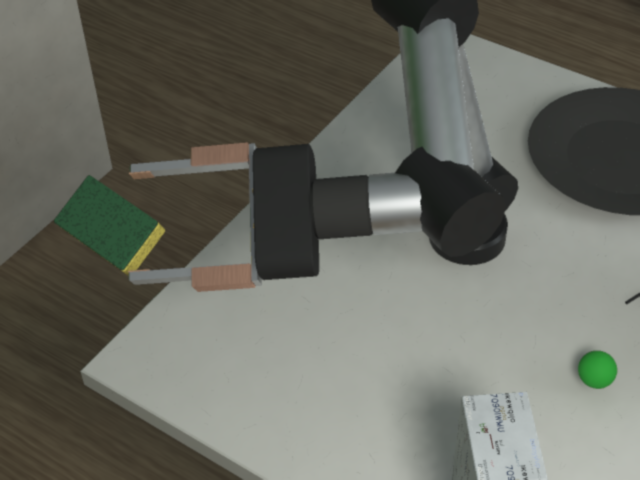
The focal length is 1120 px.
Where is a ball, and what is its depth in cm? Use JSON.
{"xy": [597, 369], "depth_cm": 122.5}
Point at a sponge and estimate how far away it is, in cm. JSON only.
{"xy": [109, 225], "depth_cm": 106.2}
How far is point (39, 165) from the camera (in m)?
2.35
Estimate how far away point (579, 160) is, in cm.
150.7
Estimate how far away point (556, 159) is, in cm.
150.1
